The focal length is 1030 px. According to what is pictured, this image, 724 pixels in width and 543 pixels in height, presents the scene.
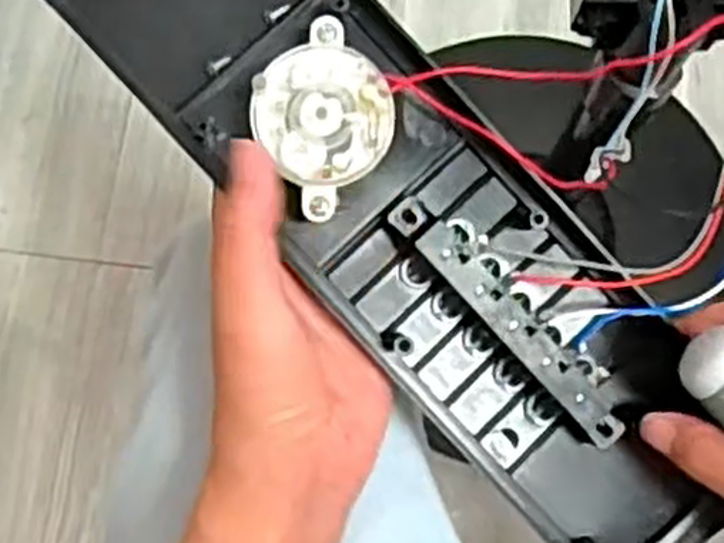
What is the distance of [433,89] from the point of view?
0.382 metres

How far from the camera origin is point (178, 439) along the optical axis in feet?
1.358

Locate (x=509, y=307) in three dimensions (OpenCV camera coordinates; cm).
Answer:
(5.4, 1.3, 37.7)

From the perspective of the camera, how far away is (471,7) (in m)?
1.065

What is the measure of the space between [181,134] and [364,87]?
0.076 m

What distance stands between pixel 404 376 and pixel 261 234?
92 mm

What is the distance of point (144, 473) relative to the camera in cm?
41.9

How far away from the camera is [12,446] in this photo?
3.217ft

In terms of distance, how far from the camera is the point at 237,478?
356 millimetres

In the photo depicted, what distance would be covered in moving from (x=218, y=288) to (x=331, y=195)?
54 mm

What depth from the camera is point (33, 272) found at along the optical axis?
1.009m

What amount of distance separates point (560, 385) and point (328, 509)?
9.4cm

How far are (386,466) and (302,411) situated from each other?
2.76 inches

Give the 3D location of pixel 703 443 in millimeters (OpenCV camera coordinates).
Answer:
(117, 59, 357)

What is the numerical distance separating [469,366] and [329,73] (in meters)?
0.127

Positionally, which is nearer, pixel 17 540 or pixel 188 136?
pixel 188 136

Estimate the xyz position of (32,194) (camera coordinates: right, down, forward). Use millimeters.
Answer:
(-323, -76, 1020)

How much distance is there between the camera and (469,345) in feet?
1.333

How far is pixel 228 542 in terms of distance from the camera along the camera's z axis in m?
0.354
